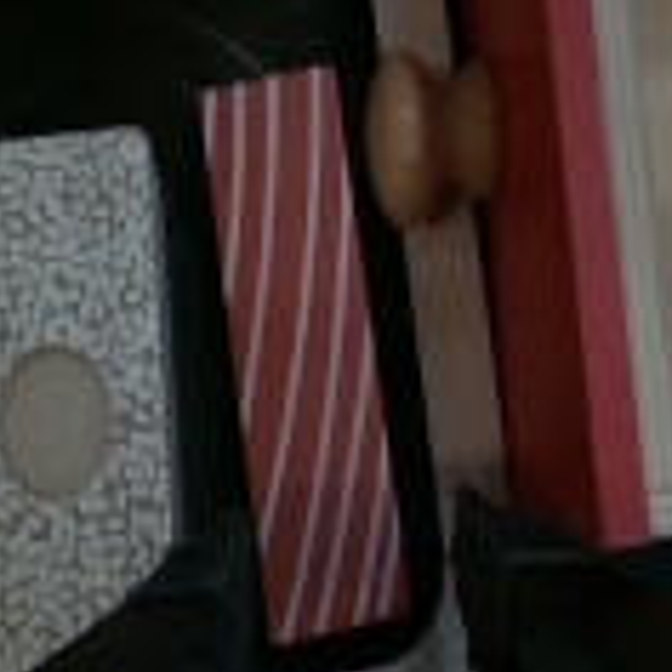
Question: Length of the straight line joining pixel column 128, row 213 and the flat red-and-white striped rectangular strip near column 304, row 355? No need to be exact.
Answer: About 4 cm.

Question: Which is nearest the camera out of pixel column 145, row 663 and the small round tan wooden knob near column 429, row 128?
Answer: Pixel column 145, row 663.

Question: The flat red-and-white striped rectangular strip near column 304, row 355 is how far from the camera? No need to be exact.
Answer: About 16 cm.

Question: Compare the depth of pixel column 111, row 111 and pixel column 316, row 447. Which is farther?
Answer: Pixel column 111, row 111.

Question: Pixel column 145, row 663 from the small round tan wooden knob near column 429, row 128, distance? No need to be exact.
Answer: About 9 cm.

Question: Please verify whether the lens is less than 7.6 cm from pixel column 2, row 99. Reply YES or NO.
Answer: NO.

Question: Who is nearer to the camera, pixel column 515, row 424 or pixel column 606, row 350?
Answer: Pixel column 606, row 350.

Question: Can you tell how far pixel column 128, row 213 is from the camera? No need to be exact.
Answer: About 16 cm.

